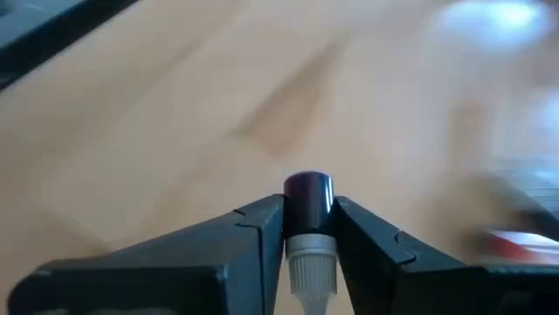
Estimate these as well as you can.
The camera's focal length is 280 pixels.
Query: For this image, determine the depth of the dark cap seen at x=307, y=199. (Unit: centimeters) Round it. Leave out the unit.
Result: 9
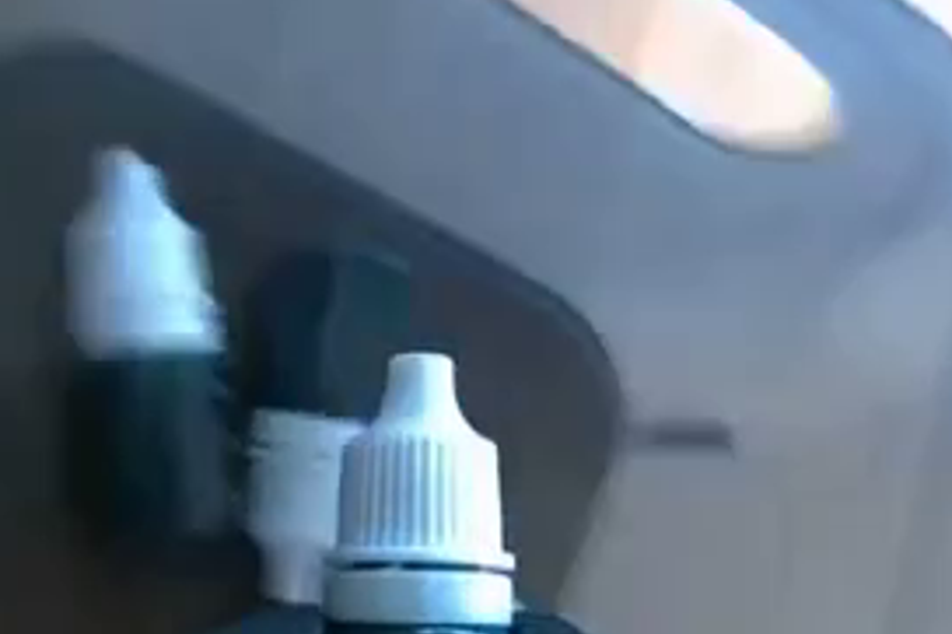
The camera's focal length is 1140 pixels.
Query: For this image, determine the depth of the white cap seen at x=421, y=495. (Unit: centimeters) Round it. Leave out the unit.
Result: 10
